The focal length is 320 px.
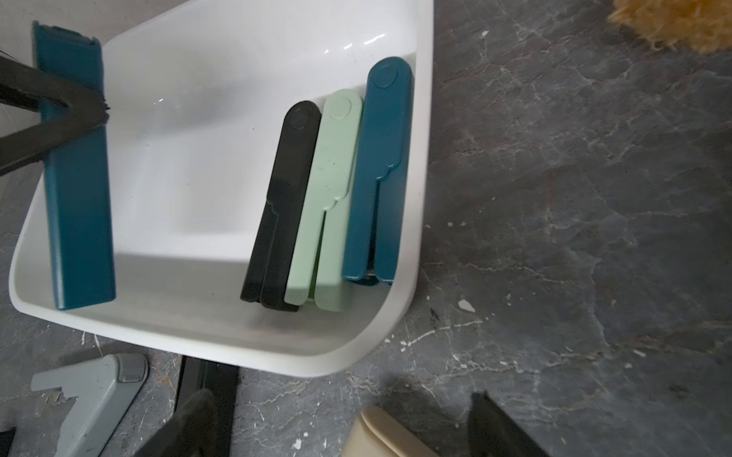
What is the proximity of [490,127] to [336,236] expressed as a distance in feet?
0.393

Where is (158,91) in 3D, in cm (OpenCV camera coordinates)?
(-20.9, -12.9, 30.3)

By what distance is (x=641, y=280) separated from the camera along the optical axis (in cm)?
16.1

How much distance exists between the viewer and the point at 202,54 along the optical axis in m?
0.273

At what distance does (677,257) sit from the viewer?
0.159m

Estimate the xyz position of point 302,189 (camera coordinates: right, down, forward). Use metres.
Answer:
(-0.044, -0.025, 0.211)

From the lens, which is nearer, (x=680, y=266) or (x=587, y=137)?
(x=680, y=266)

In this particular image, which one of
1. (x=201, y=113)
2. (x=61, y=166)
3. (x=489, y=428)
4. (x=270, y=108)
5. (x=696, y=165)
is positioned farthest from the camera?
(x=201, y=113)

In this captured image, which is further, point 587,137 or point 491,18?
point 491,18

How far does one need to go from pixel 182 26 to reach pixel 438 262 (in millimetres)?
272

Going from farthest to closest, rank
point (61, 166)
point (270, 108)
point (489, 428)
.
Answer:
point (270, 108) → point (61, 166) → point (489, 428)

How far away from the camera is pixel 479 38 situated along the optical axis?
23.0cm

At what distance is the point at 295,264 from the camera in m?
0.197

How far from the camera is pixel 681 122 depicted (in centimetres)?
17.3

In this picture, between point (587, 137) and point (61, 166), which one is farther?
point (587, 137)

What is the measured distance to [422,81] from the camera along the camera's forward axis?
149 mm

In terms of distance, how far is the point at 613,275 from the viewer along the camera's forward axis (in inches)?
6.52

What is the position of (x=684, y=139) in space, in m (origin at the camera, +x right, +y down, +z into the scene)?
(0.160, -0.042, 0.171)

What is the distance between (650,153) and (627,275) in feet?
0.204

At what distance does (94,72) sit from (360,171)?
0.151 meters

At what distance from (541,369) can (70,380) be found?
1.172 ft

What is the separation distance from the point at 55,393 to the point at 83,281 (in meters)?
0.256

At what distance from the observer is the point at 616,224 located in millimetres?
171
